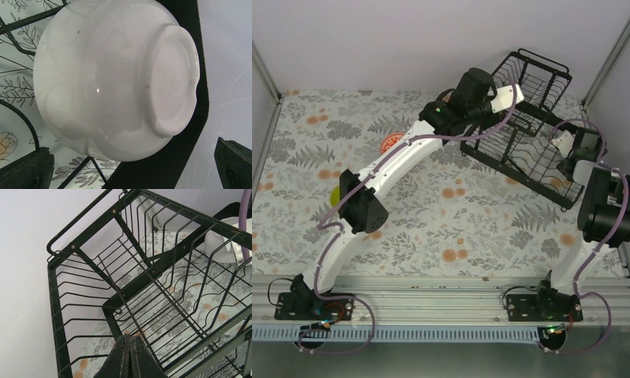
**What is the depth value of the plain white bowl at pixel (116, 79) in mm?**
70 millimetres

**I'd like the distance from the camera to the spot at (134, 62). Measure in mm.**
72 millimetres

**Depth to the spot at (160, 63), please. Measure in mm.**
79 millimetres

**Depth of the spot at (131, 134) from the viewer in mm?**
79 millimetres

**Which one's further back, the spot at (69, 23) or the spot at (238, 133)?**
the spot at (238, 133)

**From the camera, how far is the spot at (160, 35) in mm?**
77 millimetres

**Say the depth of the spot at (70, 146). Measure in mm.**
92 millimetres

